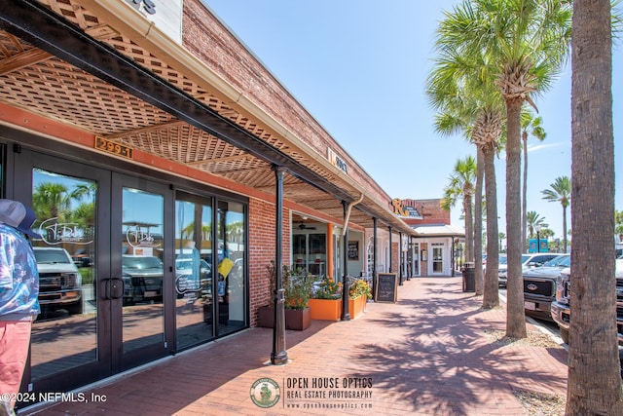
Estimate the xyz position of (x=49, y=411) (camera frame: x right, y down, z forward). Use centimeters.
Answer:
(-245, 190, 364)

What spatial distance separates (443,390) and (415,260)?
74.3 feet

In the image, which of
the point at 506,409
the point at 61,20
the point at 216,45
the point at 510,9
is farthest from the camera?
the point at 510,9

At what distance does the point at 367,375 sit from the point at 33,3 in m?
4.73

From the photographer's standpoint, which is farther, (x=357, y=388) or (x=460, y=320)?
(x=460, y=320)

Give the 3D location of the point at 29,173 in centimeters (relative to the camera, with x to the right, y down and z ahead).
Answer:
(-271, -33, 375)

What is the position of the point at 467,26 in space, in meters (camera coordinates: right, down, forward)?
(3.05, -3.54, 7.61)

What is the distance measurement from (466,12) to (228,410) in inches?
311

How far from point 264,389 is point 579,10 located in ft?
15.9

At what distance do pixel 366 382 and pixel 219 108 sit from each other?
3.47 metres

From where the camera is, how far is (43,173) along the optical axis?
12.9 feet

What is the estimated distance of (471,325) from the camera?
8.20m

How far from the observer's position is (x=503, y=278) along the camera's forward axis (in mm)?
15680

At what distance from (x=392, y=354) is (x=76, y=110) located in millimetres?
5132

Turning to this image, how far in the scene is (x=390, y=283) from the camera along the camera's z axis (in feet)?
38.9

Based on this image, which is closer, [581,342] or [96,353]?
[581,342]

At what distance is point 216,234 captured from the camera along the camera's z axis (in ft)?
21.7

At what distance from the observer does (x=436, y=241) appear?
25984 mm

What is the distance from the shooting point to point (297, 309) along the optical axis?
7.52 meters

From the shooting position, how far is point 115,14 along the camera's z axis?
2125 millimetres

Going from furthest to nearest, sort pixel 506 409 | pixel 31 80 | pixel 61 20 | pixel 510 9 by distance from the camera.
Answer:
1. pixel 510 9
2. pixel 506 409
3. pixel 31 80
4. pixel 61 20

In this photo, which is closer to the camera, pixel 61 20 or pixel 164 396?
pixel 61 20

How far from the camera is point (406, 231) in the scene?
18328mm
